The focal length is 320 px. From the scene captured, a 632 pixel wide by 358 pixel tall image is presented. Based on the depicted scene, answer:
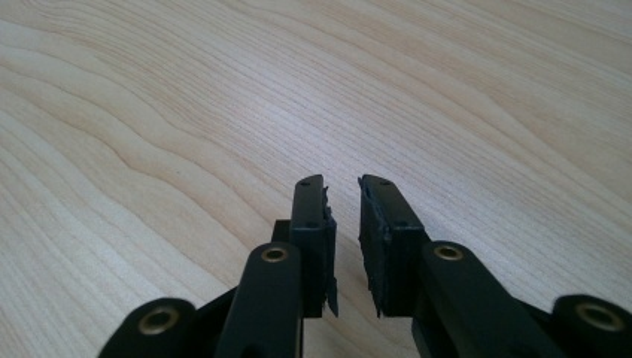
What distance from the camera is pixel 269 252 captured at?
73 mm

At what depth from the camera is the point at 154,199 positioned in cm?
14.0

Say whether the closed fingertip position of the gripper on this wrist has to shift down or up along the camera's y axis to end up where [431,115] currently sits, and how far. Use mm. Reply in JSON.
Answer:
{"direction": "up", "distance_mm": 38}

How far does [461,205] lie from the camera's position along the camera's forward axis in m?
0.130

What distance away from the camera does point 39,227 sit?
5.40 inches

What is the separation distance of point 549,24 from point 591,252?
0.119 m

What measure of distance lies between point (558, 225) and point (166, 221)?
15.7 centimetres

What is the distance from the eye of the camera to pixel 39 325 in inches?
4.73

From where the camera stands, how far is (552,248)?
0.396ft

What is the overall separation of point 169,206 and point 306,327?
7.5 cm

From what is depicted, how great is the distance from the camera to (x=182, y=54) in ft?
0.574

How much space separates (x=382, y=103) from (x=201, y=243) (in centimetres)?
10.2

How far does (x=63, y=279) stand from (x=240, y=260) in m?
0.071

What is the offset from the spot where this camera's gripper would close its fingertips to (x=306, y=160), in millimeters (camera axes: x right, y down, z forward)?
(-13, -17, 31)

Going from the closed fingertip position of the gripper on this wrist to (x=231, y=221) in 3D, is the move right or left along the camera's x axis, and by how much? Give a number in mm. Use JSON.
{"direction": "left", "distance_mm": 43}

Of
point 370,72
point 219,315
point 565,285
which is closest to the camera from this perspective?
point 219,315

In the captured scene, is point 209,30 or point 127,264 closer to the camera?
point 127,264

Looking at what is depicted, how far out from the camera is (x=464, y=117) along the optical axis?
14.7 centimetres

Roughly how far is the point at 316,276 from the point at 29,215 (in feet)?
0.460

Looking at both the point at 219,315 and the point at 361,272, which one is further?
the point at 361,272

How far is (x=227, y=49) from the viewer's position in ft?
0.571

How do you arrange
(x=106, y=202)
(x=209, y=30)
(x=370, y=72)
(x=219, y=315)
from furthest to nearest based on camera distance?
(x=209, y=30) → (x=370, y=72) → (x=106, y=202) → (x=219, y=315)

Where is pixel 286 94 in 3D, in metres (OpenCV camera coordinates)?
(-0.014, -0.042, 0.159)

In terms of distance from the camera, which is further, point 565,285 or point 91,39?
point 91,39

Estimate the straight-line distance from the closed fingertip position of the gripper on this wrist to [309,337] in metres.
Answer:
0.048

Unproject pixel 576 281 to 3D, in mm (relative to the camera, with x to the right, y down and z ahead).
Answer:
(94, 36, 115)

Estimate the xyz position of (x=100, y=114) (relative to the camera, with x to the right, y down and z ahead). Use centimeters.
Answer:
(-10.8, -3.3, 16.1)
